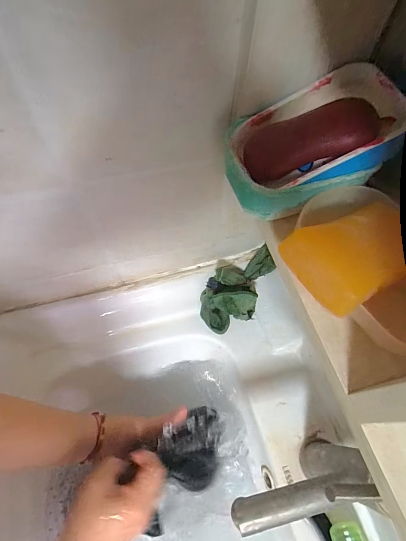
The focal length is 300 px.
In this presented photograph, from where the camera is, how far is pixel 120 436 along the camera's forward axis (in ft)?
1.298

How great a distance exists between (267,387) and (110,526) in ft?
0.794

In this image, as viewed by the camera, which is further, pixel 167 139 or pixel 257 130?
pixel 167 139

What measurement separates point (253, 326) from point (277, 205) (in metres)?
0.281

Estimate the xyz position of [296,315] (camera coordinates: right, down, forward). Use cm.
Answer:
(14.0, 6.7, 46.0)

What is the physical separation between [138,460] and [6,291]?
0.268m

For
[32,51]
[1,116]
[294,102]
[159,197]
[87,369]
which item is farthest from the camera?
[87,369]

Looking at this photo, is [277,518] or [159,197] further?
[159,197]

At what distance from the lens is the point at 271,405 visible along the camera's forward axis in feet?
1.394

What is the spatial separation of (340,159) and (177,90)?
0.138 meters

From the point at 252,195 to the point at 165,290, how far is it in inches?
11.18

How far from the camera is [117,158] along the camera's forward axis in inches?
10.76

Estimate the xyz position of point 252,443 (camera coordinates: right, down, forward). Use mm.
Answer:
(72, 250, 441)

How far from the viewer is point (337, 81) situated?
23.1cm

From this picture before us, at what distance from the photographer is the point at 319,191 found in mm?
220

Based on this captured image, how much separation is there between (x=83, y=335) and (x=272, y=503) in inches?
12.89

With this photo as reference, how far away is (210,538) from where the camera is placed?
1.331ft

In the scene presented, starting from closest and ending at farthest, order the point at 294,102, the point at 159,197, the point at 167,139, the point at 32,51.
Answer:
the point at 32,51
the point at 294,102
the point at 167,139
the point at 159,197

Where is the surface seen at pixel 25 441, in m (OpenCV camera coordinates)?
(-0.193, 0.186, 0.331)

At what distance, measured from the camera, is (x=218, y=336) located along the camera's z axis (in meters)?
0.472

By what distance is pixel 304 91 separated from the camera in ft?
0.760

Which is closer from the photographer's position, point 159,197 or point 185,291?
point 159,197

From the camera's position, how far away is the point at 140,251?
41.5 cm
